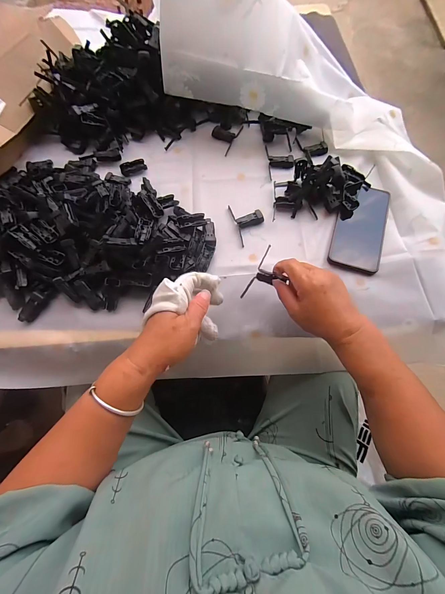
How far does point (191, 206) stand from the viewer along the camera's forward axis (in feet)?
1.535

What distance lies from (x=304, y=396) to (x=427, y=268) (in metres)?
0.274

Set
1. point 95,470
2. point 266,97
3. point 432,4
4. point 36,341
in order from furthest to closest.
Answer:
1. point 432,4
2. point 266,97
3. point 36,341
4. point 95,470

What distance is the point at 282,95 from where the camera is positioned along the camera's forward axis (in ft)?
1.491

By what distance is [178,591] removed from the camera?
6.45 inches

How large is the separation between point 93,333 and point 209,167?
0.360 metres

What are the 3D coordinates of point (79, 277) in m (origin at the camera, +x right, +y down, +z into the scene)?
(-0.210, -0.029, 0.386)

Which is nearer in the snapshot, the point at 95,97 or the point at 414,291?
the point at 414,291

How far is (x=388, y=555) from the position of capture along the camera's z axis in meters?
0.181

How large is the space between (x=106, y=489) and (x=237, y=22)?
0.646 m

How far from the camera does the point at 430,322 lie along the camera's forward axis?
0.377 meters

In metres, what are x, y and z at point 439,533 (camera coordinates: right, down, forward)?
(0.174, 0.190, 0.211)

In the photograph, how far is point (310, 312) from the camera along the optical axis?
0.316 meters

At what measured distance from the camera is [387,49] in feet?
4.904

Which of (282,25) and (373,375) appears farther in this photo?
(282,25)

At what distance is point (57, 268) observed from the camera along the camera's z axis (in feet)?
1.309

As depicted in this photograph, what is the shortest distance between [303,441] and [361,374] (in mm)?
174

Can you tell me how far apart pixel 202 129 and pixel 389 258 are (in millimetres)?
430

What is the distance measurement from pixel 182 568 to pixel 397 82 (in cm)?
206.4

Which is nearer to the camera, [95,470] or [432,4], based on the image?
[95,470]

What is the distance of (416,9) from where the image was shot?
163.2cm

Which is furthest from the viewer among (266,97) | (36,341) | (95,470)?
(266,97)

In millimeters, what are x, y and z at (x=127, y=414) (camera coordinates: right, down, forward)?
(-99, 123, 276)
